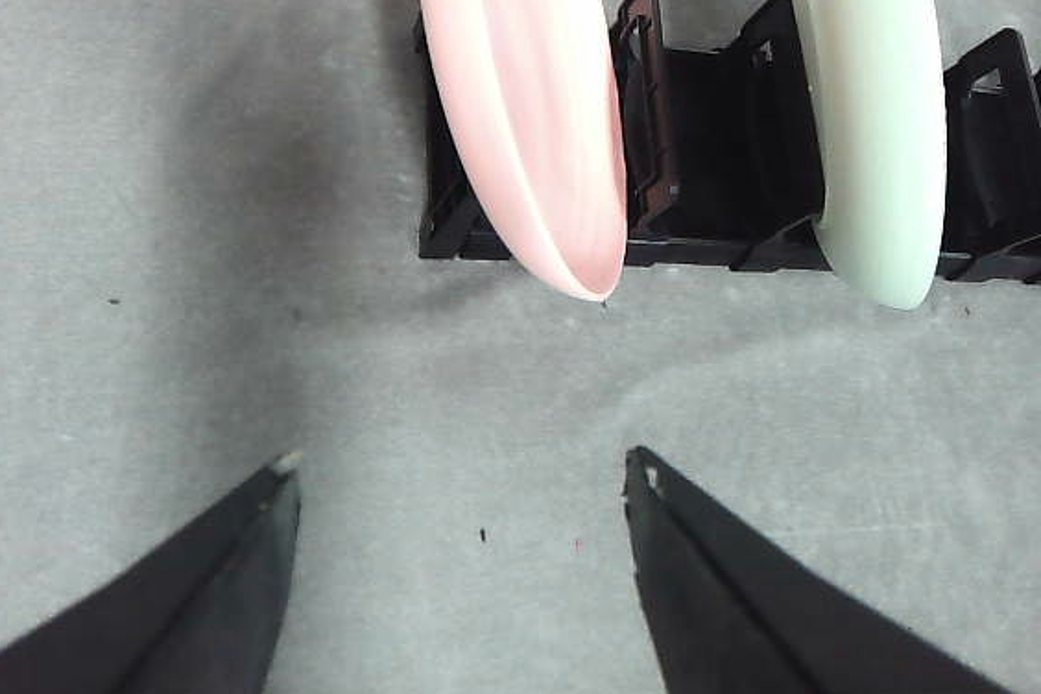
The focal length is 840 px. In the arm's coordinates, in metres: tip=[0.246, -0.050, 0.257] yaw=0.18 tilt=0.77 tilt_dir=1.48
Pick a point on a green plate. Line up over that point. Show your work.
Green plate: pixel (875, 54)
Spot straight below the gripper: (318, 562)
Gap right in the image ≈ 0.159 m
Gap up in the image ≈ 0.154 m
Image right, in the arm's axes = (cos(yaw), sin(yaw)) = (cos(0.18), sin(0.18)) = (0.984, 0.179)
Image up, in the arm's axes = (-sin(yaw), cos(yaw)) = (-0.179, 0.984)
Move = gap right × image right + gap up × image up = 0.159 × (0.984, 0.179) + 0.154 × (-0.179, 0.984) = (0.129, 0.180) m
Goal = tip + move = (0.246, -0.050) + (0.129, 0.180) = (0.375, 0.130) m
Length of the move = √(0.129² + 0.180²) = 0.221 m
Lined up before moving (within 0.02 m)? 0.221 ≥ 0.02, so no
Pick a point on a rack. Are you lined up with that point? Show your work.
Rack: pixel (709, 185)
Spot straight below the gripper: (318, 562)
Gap right in the image ≈ 0.182 m
Gap up in the image ≈ 0.181 m
Image right, in the arm's axes = (cos(yaw), sin(yaw)) = (cos(0.18), sin(0.18)) = (0.984, 0.179)
Image up, in the arm's axes = (-sin(yaw), cos(yaw)) = (-0.179, 0.984)
Move = gap right × image right + gap up × image up = 0.182 × (0.984, 0.179) + 0.181 × (-0.179, 0.984) = (0.147, 0.211) m
Goal = tip + move = (0.246, -0.050) + (0.147, 0.211) = (0.393, 0.161) m
Length of the move = √(0.147² + 0.211²) = 0.257 m
Lined up (within 0.02 m)? 0.257 ≥ 0.02, so no
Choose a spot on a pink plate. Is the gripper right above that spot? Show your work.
Pink plate: pixel (525, 54)
Spot straight below the gripper: (318, 562)
Gap right in the image ≈ 0.060 m
Gap up in the image ≈ 0.185 m
Image right, in the arm's axes = (cos(yaw), sin(yaw)) = (cos(0.18), sin(0.18)) = (0.984, 0.179)
Image up, in the arm's axes = (-sin(yaw), cos(yaw)) = (-0.179, 0.984)
Move = gap right × image right + gap up × image up = 0.060 × (0.984, 0.179) + 0.185 × (-0.179, 0.984) = (0.026, 0.193) m
Goal = tip + move = (0.246, -0.050) + (0.026, 0.193) = (0.272, 0.143) m
Length of the move = √(0.026² + 0.193²) = 0.195 m
Lined up (within 0.02 m)? 0.195 ≥ 0.02, so no
